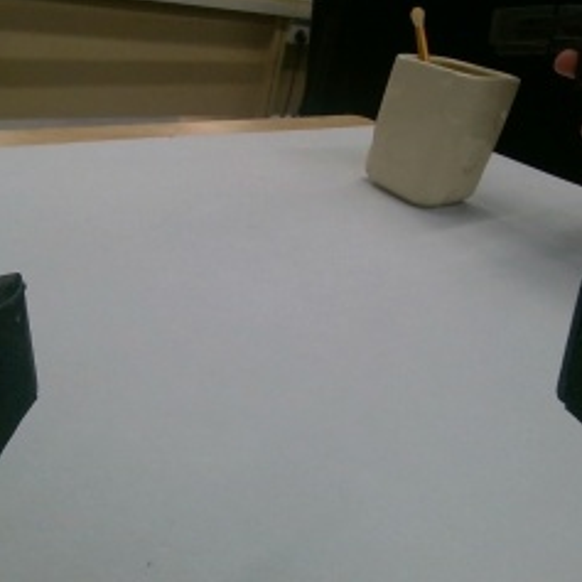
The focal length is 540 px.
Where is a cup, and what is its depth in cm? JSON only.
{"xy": [448, 97], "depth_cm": 40.2}
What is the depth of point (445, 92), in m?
0.401
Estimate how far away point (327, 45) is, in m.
1.590
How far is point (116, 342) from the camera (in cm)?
24.1
